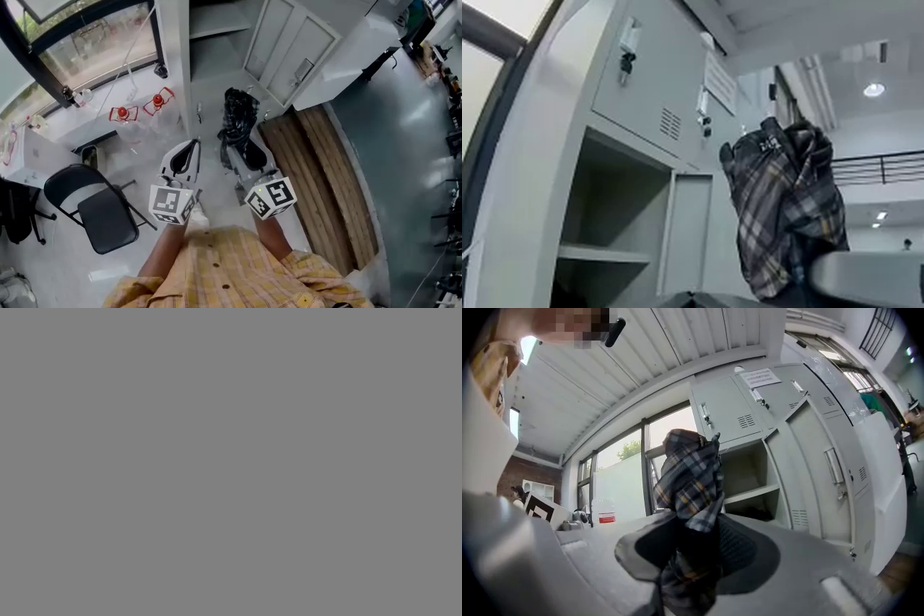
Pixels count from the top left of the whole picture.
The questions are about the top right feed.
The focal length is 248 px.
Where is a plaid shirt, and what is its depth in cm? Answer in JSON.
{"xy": [784, 206], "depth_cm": 16.0}
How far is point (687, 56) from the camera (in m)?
0.685
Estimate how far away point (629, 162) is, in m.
0.699
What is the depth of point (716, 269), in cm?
50.5
